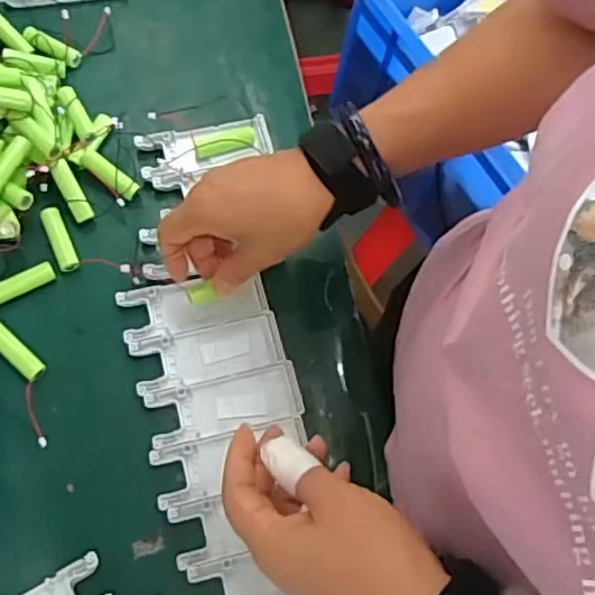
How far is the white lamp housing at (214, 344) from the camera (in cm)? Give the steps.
Endpoints: (162, 366), (279, 336)
Real size ≈ 8.6 cm
Size in the image = √((279 − 162)² + (366 − 336)²) = 121 px
Focal length ≈ 660 px
Distance from the camera = focal length × real size / size in the image = 660 × 8.6 / 121 = 46.9 cm
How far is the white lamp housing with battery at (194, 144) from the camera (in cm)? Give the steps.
Endpoints: (138, 150), (268, 129)
Real size ≈ 10.6 cm
Size in the image = √((268 − 138)² + (150 − 129)²) = 132 px
Distance from the camera = focal length × real size / size in the image = 660 × 10.6 / 132 = 53.0 cm
